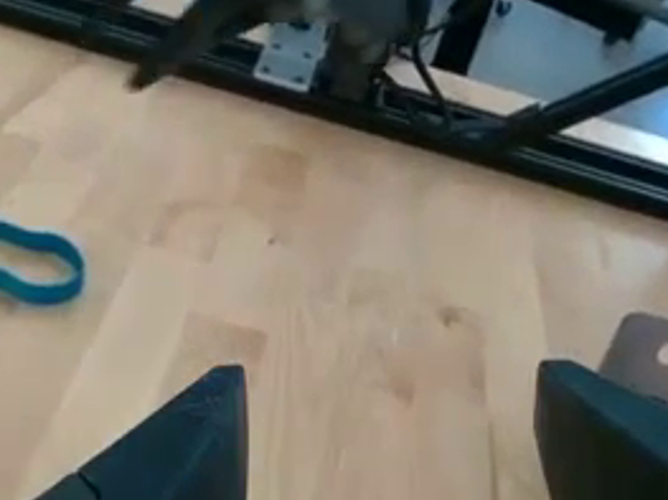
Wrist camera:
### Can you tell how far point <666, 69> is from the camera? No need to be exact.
68 cm

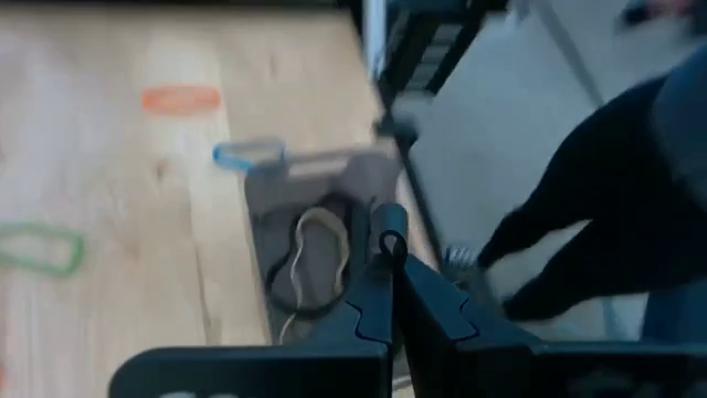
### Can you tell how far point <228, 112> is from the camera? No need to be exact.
39 cm

